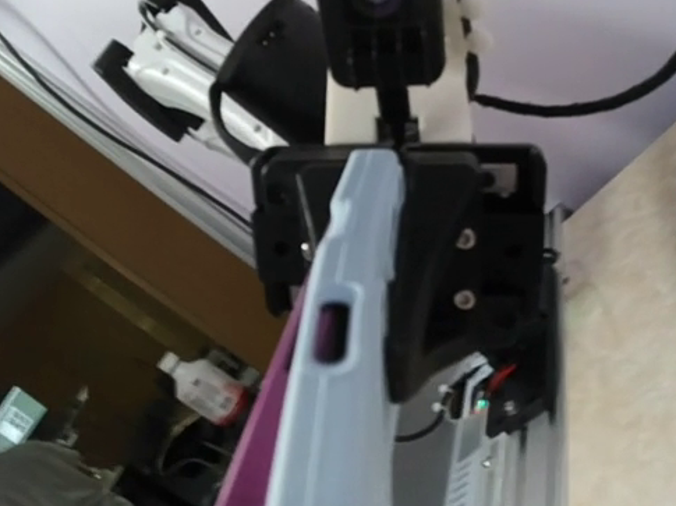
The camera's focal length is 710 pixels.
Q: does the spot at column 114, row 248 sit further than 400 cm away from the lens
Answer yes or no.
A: No.
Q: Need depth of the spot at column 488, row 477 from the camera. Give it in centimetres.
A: 52.2 cm.
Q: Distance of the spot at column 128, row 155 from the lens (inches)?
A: 33.6 in.
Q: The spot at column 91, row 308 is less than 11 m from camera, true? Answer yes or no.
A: Yes.
